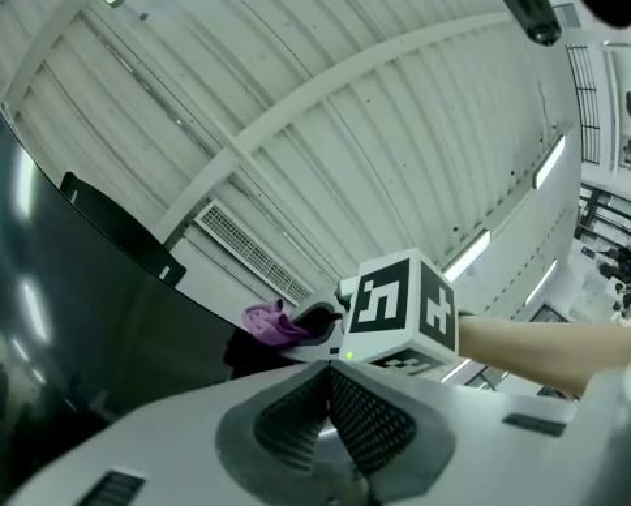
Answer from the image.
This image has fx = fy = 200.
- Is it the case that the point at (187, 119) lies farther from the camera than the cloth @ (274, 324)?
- yes
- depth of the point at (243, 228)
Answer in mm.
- ~1121 millimetres
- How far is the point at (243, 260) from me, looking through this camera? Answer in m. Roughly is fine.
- ~1.10 metres
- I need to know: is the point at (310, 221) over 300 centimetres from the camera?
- no
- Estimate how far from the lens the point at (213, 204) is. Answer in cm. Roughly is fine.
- ~100 centimetres
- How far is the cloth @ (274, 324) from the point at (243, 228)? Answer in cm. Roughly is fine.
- ~101 centimetres
